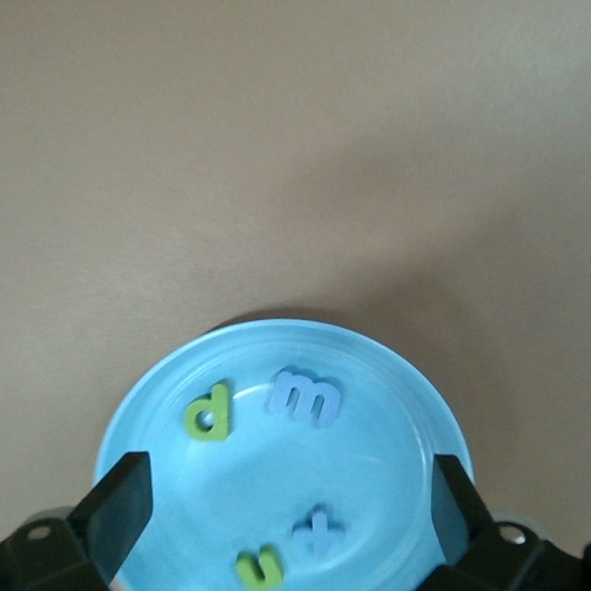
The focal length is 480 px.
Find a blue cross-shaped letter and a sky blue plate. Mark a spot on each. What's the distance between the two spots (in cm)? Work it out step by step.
Blue cross-shaped letter: at (319, 536), depth ≈ 27.3 cm
Sky blue plate: at (234, 495), depth ≈ 27.3 cm
Difference across the image ≈ 5.4 cm
Depth difference = 27.3 - 27.3 = 0.0 cm
Total distance = √(difference across the image² + depth difference²) = √(5.4² + 0.0²) = 5.4 cm
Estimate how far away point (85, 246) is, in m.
0.257
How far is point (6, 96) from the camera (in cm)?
24.5
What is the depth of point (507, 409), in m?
0.273
